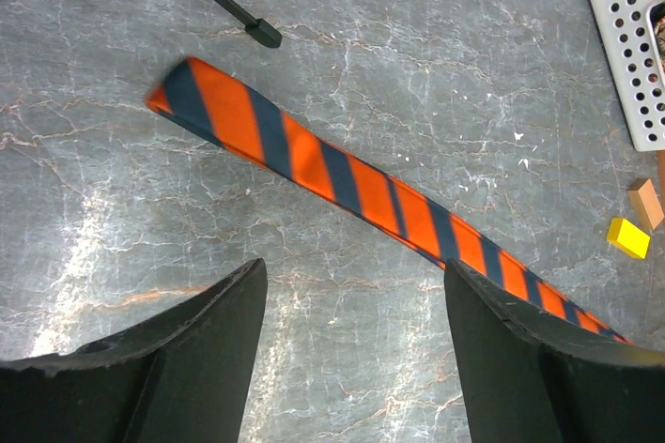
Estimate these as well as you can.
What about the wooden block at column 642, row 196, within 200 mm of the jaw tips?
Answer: nope
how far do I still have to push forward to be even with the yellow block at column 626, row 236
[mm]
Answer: about 162 mm
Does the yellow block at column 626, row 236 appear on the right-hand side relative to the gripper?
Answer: yep
